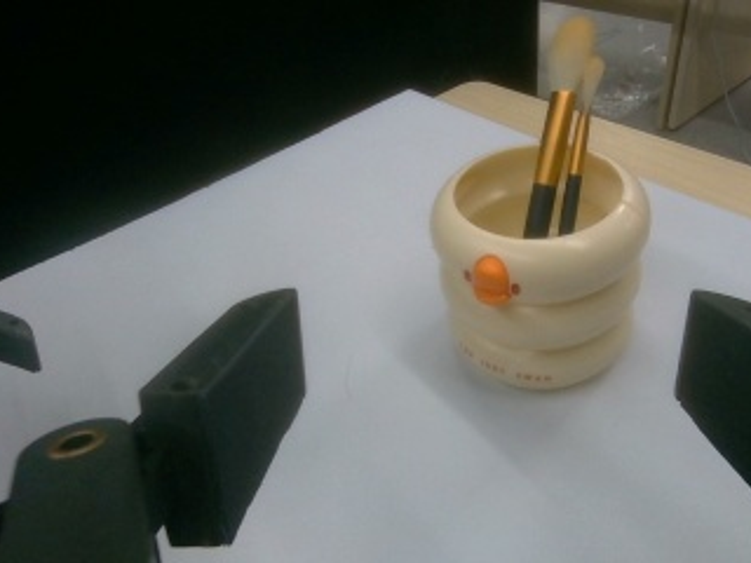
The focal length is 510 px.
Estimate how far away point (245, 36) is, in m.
0.73
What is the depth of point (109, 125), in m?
0.65
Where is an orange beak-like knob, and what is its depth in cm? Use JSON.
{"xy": [486, 280], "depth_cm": 21.4}
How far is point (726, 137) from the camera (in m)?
1.57
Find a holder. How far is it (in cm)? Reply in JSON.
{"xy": [538, 282], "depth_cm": 21.1}
